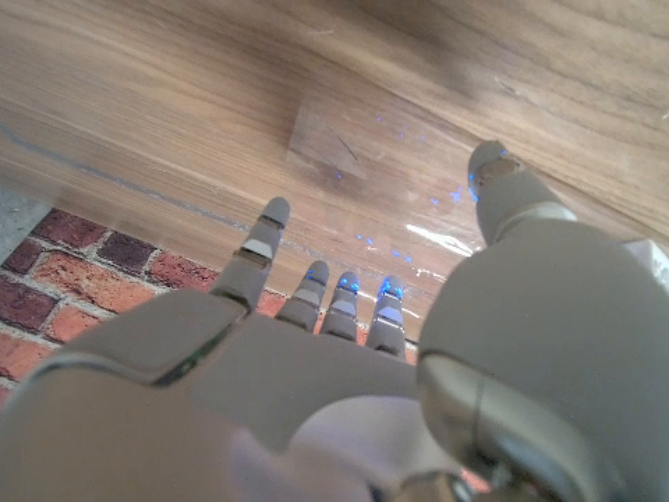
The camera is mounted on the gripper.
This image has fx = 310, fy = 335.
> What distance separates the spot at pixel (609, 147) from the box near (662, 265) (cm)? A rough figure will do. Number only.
10
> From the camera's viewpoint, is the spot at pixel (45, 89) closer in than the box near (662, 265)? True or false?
false
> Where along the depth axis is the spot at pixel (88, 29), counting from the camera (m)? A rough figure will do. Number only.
0.20
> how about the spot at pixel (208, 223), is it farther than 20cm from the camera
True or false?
true
